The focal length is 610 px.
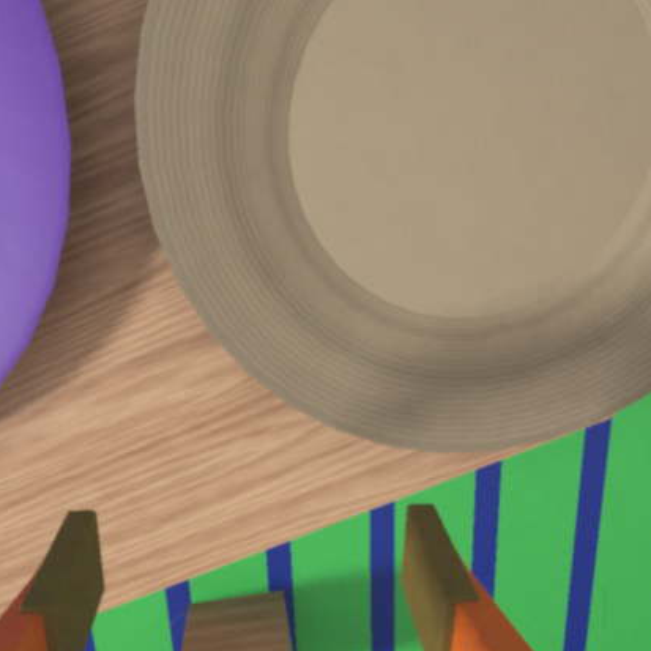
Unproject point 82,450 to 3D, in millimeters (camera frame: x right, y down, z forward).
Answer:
(-86, 44, 211)

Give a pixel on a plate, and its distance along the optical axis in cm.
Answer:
(443,158), 19.6 cm

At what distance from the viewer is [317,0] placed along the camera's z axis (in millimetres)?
179

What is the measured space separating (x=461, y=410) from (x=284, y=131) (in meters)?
0.106

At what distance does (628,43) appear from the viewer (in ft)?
0.634

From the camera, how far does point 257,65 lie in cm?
17.9

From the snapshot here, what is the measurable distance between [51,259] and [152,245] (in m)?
0.033

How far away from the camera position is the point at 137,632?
0.764 feet

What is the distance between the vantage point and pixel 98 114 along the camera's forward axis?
0.607ft

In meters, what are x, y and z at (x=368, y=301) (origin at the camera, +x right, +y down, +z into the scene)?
(0.014, -0.008, 0.203)

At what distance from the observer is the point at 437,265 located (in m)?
0.204

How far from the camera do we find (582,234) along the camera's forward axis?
0.678ft

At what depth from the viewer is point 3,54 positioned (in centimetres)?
16.4
